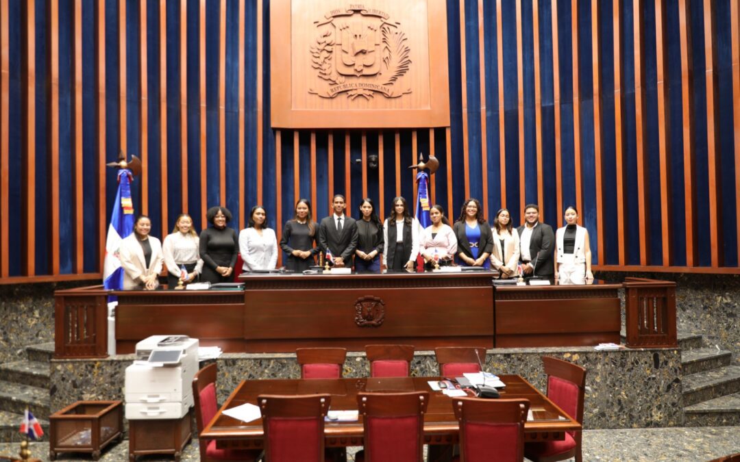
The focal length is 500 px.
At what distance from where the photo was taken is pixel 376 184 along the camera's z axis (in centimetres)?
745

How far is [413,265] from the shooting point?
536cm

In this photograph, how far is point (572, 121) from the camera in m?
6.82

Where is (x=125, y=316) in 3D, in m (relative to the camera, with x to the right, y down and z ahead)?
(-2.13, 0.75, 4.32)

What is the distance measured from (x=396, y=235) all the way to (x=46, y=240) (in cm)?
398

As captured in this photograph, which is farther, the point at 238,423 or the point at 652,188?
the point at 652,188

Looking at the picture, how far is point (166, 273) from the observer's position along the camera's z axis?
20.6ft

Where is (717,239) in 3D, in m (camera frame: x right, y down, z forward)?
(3.88, 0.10, 5.55)

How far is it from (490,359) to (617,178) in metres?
3.53

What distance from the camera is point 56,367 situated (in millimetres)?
4086

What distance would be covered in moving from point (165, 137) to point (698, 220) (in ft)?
22.0

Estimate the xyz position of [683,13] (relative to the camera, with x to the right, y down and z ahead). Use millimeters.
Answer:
(3711, -2579, 5875)

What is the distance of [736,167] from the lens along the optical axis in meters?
5.48

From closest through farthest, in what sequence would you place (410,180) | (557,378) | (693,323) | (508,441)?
1. (508,441)
2. (557,378)
3. (693,323)
4. (410,180)

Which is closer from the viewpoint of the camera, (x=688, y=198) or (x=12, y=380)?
(x=12, y=380)

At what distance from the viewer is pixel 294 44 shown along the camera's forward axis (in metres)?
7.06

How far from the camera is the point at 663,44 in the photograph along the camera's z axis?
6.12m

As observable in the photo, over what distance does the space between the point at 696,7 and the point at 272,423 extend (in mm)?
6626

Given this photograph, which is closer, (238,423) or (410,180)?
(238,423)

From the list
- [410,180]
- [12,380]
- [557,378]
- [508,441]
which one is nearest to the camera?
[508,441]

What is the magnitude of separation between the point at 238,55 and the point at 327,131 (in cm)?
166

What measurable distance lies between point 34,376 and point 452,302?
3959mm

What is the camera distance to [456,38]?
7.33 metres
